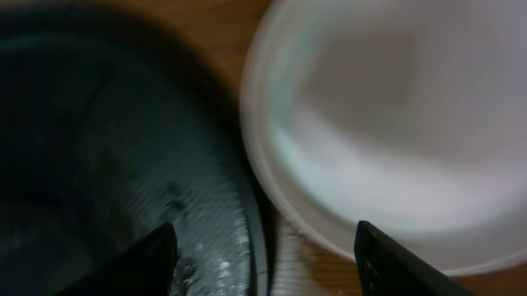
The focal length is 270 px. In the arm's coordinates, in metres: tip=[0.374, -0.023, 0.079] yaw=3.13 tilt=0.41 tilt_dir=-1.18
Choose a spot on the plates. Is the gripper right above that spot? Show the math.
Plates: at (387, 107)
Going straight down, the gripper lands at: (281, 197)
Error right in the picture ≈ 0.063 m
Error up in the picture ≈ 0.056 m
Picture right, in the arm's axes = (cos(yaw), sin(yaw)) = (cos(3.13), sin(3.13)) = (-1.000, 0.012)
Picture up, in the arm's axes = (-sin(yaw), cos(yaw)) = (-0.012, -1.000)
Move = error right × picture right + error up × picture up = 0.063 × (-1.000, 0.012) + 0.056 × (-0.012, -1.000) = (-0.064, -0.055) m
New position = tip + move = (0.374, -0.023) + (-0.064, -0.055) = (0.310, -0.078) m
Distance to move = √((-0.064)² + (-0.055)²) = 0.084 m
Lined up (within 0.02 m)? 0.084 ≥ 0.02, so no
